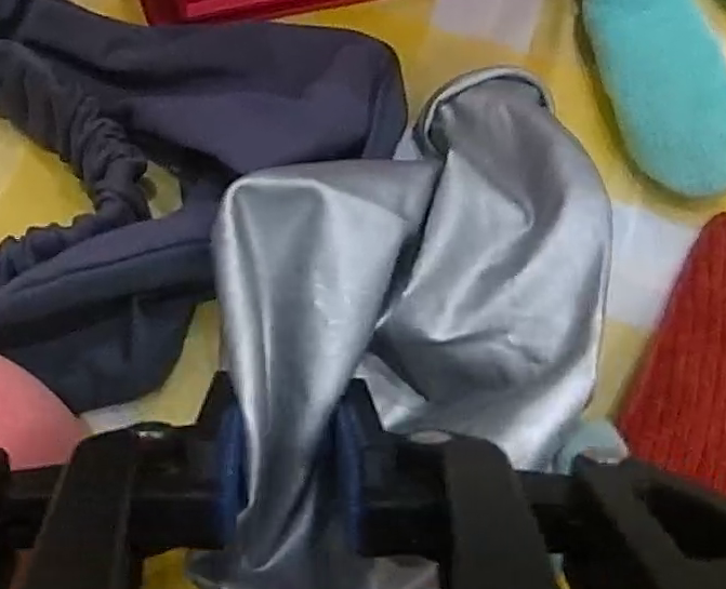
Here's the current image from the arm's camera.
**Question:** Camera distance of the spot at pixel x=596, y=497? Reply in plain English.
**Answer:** The depth is 9.2 cm.

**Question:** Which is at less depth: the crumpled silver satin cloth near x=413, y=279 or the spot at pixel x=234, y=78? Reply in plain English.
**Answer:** The crumpled silver satin cloth near x=413, y=279, it seems.

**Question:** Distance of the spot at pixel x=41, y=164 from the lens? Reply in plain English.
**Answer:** The depth is 18.2 cm.

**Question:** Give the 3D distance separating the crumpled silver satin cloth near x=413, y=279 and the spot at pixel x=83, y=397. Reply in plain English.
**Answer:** My estimate is 7.1 cm.

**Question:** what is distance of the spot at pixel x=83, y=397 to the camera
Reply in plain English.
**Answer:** The depth is 15.9 cm.

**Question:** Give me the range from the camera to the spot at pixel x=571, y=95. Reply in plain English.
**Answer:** Close to 19.2 cm.

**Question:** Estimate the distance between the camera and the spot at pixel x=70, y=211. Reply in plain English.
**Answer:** Looks like 17.9 cm.

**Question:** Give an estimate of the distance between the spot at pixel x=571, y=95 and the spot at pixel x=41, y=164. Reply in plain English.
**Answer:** 13.1 cm or so.

